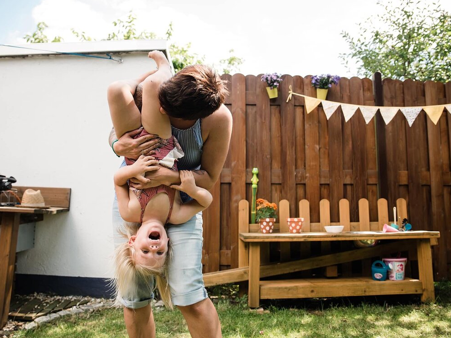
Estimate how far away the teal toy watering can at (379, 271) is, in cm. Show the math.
Edges: (379, 260), (379, 280)
Physical size ≈ 19.9 cm
Size in pixels = 280 − 260 = 20 px
Focal length ≈ 330 px
Depth = focal length × physical size ÷ size in pixels = 330 × 19.9 ÷ 20 = 328.3 cm
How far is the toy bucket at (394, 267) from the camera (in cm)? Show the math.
Edges: (382, 260), (406, 260)
Physical size ≈ 23.5 cm
Size in pixels = 406 − 382 = 24 px
Depth = focal length × physical size ÷ size in pixels = 330 × 23.5 ÷ 24 = 323.1 cm
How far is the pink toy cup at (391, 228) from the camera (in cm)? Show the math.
Edges: (382, 230), (398, 230)
Physical size ≈ 16.0 cm
Size in pixels = 398 − 382 = 16 px
Depth = focal length × physical size ÷ size in pixels = 330 × 16.0 ÷ 16 = 330.0 cm
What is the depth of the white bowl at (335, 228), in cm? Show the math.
Edges: (324, 229), (343, 228)
Physical size ≈ 18.7 cm
Size in pixels = √((343 − 324)² + (229 − 228)²) = 19 px
Depth = focal length × physical size ÷ size in pixels = 330 × 18.7 ÷ 19 = 324.8 cm
